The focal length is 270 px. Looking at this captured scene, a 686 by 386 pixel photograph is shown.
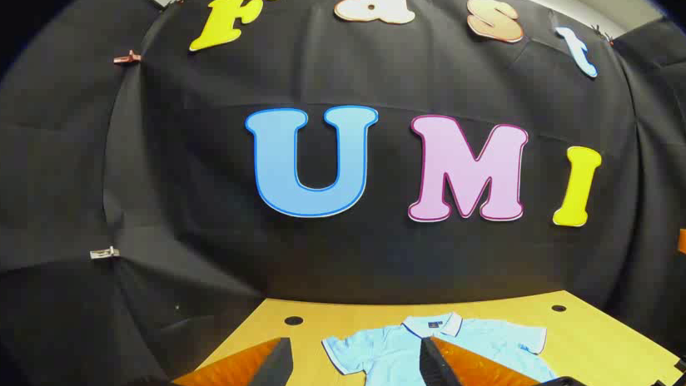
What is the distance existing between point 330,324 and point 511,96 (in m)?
0.89

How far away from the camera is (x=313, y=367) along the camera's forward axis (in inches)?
17.60

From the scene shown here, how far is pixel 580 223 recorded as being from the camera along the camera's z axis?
0.65 m

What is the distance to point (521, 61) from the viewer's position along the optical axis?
1.967 feet

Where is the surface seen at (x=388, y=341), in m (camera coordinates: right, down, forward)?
(0.103, 0.400, 0.546)

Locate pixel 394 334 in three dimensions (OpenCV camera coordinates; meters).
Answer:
(0.122, 0.395, 0.577)

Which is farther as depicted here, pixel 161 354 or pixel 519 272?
pixel 519 272

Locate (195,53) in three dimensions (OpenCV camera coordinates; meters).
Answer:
(-0.455, -0.494, 0.617)

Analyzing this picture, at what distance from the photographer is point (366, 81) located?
0.64m

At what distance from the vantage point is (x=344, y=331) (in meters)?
0.61

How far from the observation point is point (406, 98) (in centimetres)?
63.9

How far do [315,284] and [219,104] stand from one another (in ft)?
2.10

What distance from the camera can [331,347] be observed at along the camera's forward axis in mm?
527

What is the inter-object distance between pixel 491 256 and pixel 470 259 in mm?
71

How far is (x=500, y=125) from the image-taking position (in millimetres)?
636

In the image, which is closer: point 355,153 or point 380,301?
point 355,153

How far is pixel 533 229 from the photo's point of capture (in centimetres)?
66.6

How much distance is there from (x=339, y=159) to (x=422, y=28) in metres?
0.50

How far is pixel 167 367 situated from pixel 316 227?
27.37 inches

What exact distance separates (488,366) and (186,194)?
0.79m
